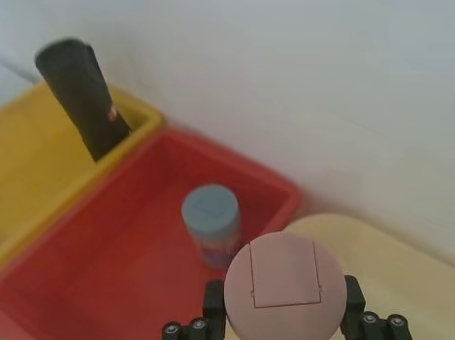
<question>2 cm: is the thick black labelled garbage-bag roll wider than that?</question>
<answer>yes</answer>
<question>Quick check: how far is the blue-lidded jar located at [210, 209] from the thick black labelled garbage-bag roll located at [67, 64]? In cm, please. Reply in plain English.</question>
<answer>The segment joining the blue-lidded jar located at [210, 209] and the thick black labelled garbage-bag roll located at [67, 64] has a length of 17.7 cm.</answer>
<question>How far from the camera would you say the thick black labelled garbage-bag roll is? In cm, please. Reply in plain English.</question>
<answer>The thick black labelled garbage-bag roll lies at roughly 32.7 cm from the camera.</answer>
